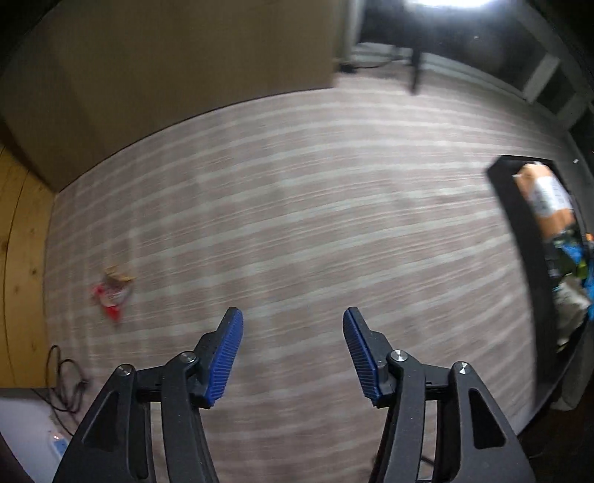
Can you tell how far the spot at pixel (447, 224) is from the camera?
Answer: Roughly 19.6 cm.
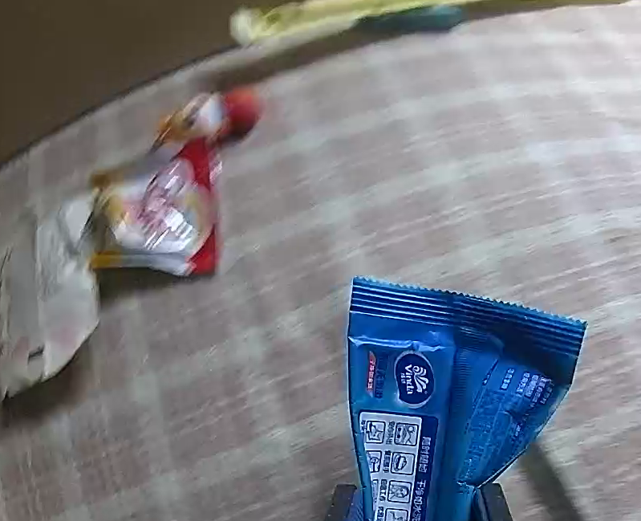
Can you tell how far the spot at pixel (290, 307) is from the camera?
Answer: Roughly 21.2 cm.
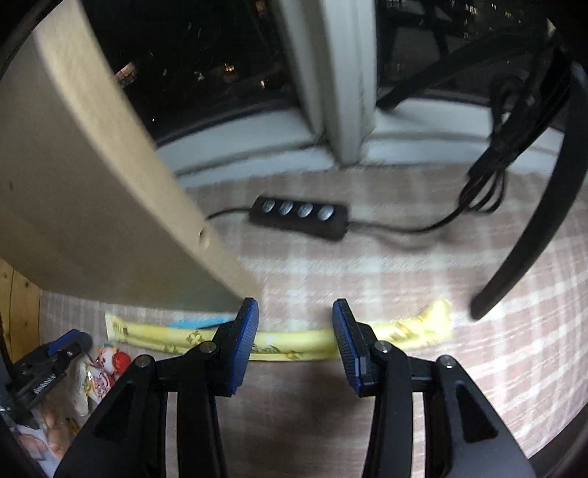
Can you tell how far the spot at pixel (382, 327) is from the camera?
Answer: Roughly 11.7 cm.
